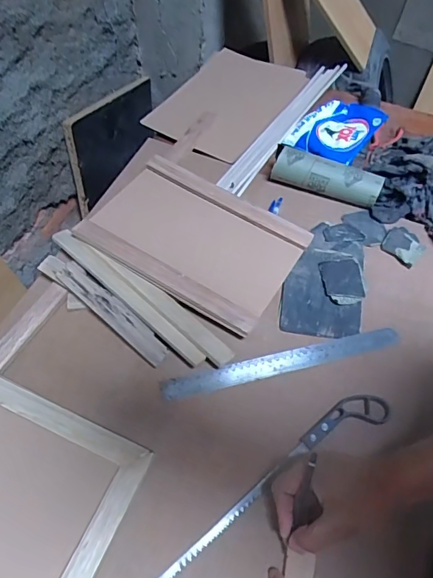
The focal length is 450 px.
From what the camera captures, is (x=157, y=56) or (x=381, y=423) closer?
(x=381, y=423)

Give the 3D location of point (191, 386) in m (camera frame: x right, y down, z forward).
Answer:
(-0.032, 0.125, 0.573)

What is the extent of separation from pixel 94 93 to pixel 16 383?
81.4 cm

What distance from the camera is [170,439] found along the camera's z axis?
0.552m

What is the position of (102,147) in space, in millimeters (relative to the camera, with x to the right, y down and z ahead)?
(-297, -368, 1166)

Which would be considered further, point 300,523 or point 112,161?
point 112,161

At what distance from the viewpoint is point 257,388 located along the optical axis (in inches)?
22.48

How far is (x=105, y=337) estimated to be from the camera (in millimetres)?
612

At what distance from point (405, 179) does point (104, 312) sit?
1.763 ft

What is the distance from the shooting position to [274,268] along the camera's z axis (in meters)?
0.664

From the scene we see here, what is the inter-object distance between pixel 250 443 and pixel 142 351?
181 mm

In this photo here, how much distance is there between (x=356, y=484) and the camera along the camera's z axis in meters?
0.432

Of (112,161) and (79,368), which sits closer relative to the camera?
(79,368)

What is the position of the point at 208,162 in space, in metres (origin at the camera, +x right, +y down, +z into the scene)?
(-0.014, -0.228, 0.805)

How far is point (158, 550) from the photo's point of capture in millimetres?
488

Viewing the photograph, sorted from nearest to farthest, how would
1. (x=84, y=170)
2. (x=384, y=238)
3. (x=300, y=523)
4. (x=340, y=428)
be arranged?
(x=300, y=523), (x=340, y=428), (x=384, y=238), (x=84, y=170)

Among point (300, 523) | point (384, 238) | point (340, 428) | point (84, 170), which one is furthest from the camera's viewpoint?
point (84, 170)

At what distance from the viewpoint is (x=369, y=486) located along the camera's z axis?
0.427m

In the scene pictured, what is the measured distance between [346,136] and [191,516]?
2.192 feet

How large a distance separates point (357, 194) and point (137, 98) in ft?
2.316

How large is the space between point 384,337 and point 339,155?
36.8cm

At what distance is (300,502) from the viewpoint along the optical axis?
463mm

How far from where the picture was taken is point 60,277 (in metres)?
0.623
